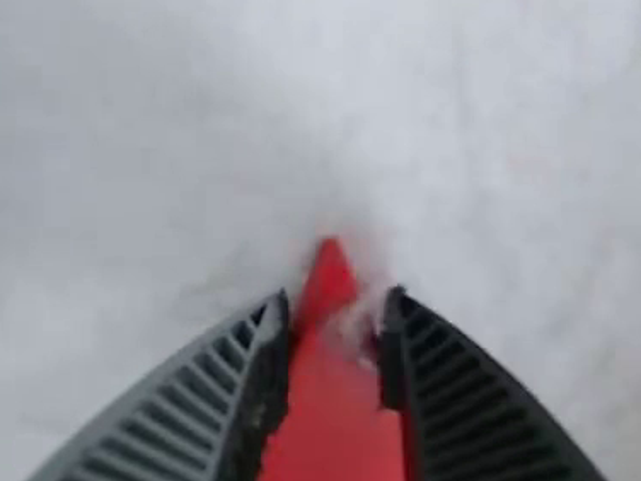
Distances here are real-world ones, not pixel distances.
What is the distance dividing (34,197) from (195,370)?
43 millimetres

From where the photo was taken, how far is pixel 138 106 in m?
0.12

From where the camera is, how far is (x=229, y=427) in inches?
3.86

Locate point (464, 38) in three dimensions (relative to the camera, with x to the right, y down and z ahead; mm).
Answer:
(21, -29, 108)

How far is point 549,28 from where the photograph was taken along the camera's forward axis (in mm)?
107

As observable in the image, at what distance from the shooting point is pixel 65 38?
11.2 cm

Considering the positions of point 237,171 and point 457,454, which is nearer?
point 457,454

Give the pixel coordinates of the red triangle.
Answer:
(326, 456)

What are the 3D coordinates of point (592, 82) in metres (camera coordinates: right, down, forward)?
(0.040, -0.023, 0.111)

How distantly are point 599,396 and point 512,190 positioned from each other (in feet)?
0.15

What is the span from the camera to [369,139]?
4.59 inches

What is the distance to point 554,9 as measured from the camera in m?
0.11

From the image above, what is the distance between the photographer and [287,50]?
0.363 ft

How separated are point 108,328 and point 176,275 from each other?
0.66 inches

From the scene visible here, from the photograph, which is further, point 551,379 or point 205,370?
point 551,379

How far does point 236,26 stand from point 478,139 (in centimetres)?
4.0

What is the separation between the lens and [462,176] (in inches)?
4.68
